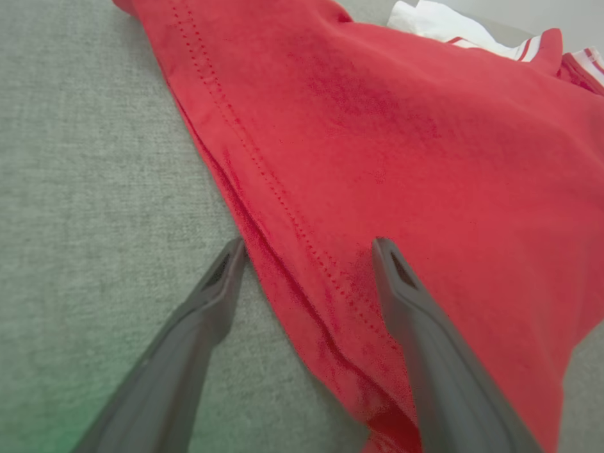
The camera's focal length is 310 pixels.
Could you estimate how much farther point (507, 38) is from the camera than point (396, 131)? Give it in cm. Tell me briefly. 23 centimetres more distance.
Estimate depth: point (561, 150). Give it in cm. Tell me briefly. 15 centimetres, roughly.
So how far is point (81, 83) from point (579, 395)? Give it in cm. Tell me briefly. Estimated: 23 centimetres.
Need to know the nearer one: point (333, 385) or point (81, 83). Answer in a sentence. The nearer one is point (333, 385).
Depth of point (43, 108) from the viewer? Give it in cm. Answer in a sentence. The camera is 10 centimetres from point (43, 108).
